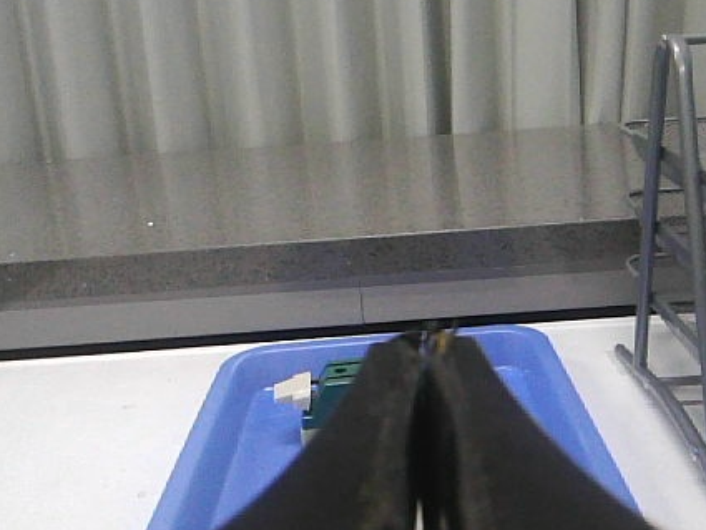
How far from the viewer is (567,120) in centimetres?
127.6

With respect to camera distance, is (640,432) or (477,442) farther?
(640,432)

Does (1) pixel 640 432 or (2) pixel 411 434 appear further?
(1) pixel 640 432

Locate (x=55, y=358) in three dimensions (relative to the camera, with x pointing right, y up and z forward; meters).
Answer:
(-0.276, -0.085, 0.801)

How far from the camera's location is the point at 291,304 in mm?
783

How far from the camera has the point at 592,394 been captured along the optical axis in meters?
0.619

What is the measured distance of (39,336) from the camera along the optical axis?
80.8 cm

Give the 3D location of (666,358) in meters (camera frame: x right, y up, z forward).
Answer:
(0.247, -0.074, 0.633)

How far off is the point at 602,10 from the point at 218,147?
661 millimetres

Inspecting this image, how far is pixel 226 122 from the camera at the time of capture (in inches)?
53.13

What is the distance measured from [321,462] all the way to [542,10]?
1.233m

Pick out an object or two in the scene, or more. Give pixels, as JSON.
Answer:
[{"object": "blue tray", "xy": [552, 416]}]

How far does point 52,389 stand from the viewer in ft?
2.407

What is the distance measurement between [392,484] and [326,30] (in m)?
1.234

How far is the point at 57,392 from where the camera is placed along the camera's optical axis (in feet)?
2.379

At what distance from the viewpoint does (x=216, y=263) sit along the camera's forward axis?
2.516 feet

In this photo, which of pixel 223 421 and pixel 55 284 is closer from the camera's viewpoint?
pixel 223 421

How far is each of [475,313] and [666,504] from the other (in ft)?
1.039
